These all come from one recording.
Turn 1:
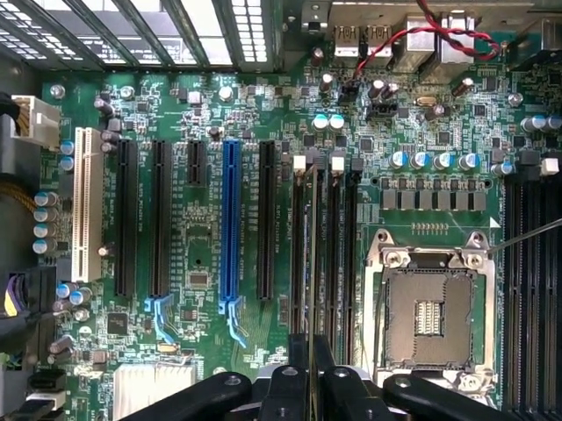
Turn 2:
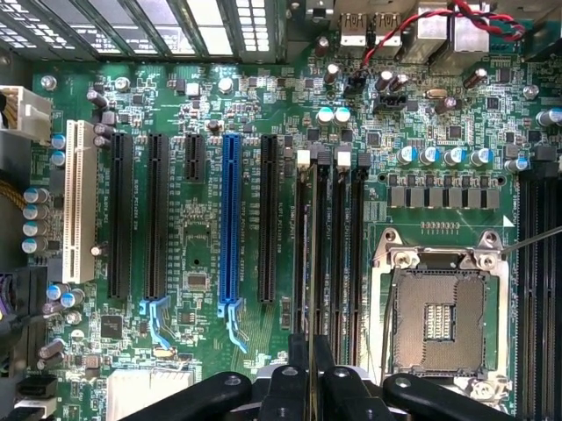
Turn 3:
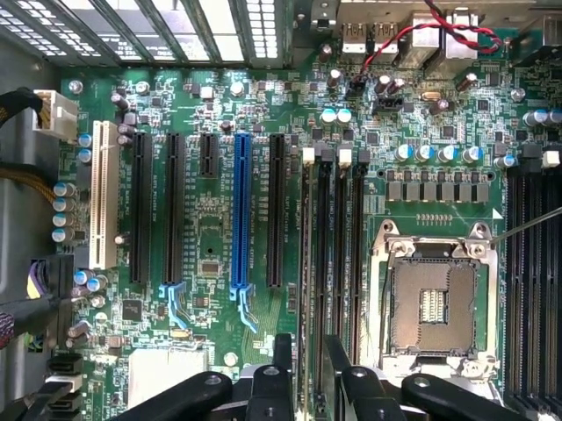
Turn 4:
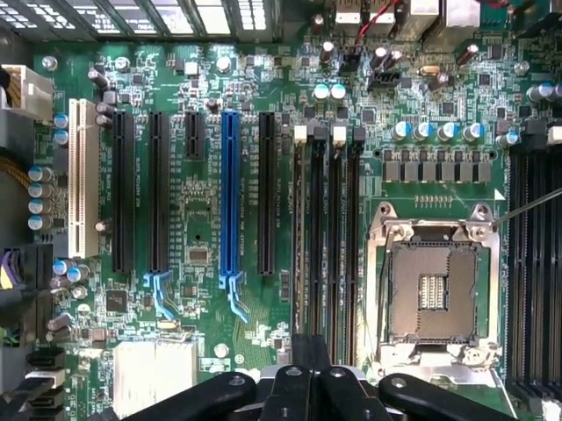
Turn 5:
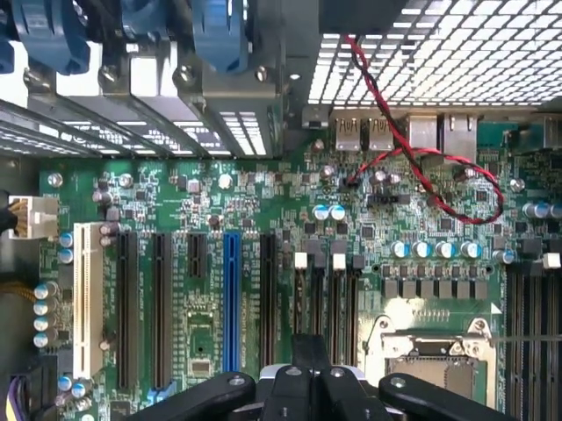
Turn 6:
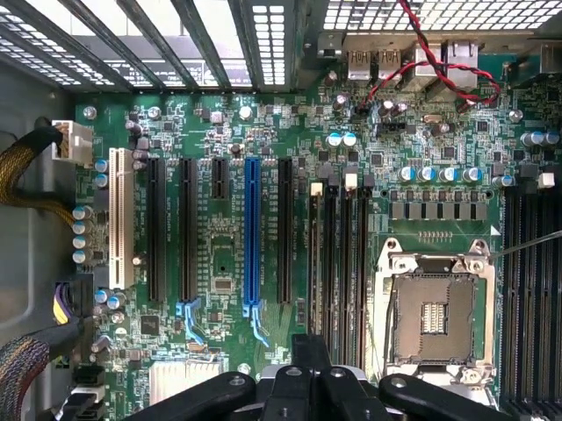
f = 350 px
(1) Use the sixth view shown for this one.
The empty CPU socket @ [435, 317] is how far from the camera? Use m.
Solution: 0.221
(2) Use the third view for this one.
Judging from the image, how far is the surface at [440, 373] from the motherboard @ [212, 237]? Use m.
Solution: 0.160
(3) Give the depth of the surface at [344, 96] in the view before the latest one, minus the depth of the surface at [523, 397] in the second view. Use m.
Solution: -0.035
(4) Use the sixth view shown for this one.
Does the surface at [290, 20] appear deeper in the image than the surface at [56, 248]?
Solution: no
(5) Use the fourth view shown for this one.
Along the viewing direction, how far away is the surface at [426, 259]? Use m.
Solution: 0.198
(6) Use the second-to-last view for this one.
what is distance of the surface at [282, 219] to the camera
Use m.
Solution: 0.203
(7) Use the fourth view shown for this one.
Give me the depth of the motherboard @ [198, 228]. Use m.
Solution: 0.201
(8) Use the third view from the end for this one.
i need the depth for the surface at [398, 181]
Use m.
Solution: 0.199
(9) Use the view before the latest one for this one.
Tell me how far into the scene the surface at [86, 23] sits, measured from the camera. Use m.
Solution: 0.087
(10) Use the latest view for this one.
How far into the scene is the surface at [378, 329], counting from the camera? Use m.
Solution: 0.221
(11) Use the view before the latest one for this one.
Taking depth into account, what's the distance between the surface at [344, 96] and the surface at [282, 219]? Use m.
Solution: 0.080
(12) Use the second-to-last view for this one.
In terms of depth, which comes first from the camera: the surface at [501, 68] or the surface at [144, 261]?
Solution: surface at [501, 68]
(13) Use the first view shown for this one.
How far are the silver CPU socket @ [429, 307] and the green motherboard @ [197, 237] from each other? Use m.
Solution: 0.143
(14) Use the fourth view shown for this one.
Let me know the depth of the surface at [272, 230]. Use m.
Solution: 0.195
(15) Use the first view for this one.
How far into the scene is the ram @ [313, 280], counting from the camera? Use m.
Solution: 0.200
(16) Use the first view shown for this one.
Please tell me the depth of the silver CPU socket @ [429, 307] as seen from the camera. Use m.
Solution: 0.201
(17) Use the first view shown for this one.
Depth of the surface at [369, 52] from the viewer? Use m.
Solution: 0.189
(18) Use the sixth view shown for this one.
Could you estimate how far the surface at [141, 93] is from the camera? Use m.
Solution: 0.222
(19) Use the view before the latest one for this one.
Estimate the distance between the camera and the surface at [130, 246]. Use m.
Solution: 0.196
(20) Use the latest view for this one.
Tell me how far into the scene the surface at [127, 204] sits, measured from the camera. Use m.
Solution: 0.213
